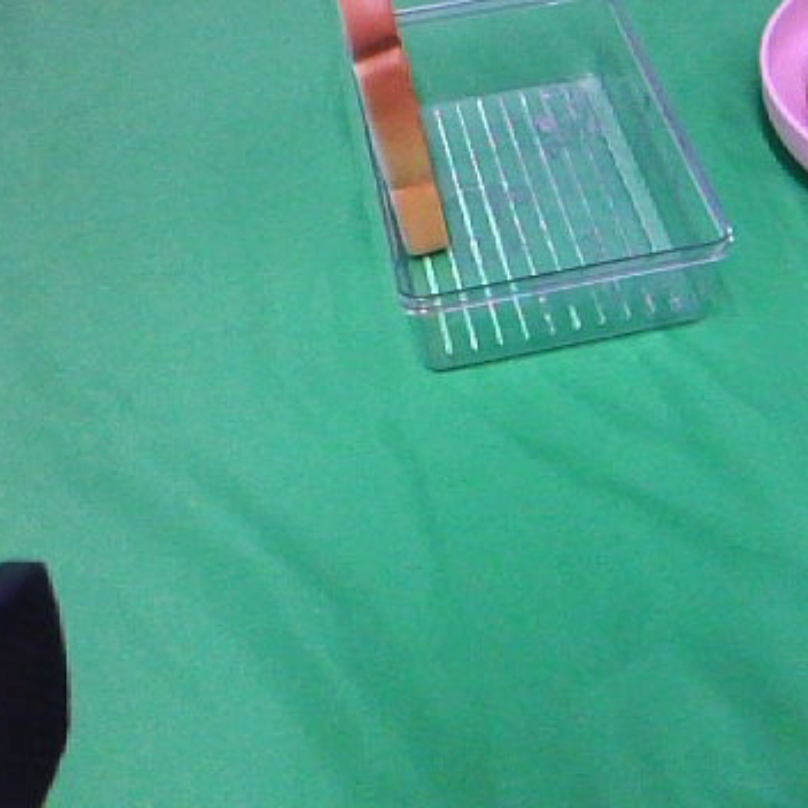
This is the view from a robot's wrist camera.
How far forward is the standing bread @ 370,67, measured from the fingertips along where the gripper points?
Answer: 33.4 cm
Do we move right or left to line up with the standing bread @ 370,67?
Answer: left
